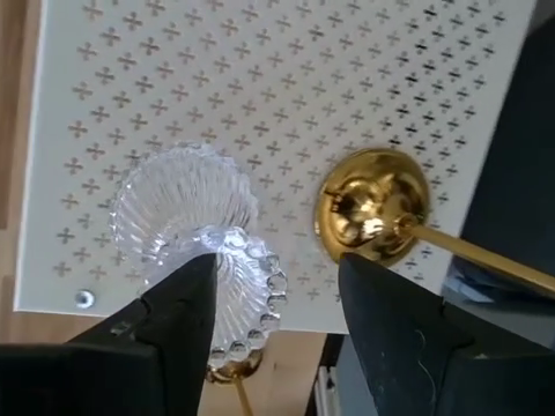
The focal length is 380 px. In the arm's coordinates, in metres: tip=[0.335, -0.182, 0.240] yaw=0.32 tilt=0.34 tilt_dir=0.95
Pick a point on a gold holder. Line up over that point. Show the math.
Gold holder: pixel (372, 208)
Spot straight below the gripper: (260, 259)
Error right in the image ≈ 0.076 m
Error up in the image ≈ 0.007 m
Image right, in the arm's axes = (cos(yaw), sin(yaw)) = (cos(0.32), sin(0.32)) = (0.949, 0.315)
Image up, in the arm's axes = (-sin(yaw), cos(yaw)) = (-0.315, 0.949)
Move = error right × image right + error up × image up = 0.076 × (0.949, 0.315) + 0.007 × (-0.315, 0.949) = (0.070, 0.031) m
Goal = tip + move = (0.335, -0.182) + (0.070, 0.031) = (0.405, -0.151) m
Distance to move = √(0.070² + 0.031²) = 0.077 m
Lined up before the move (within 0.02 m)? 0.077 ≥ 0.02, so no
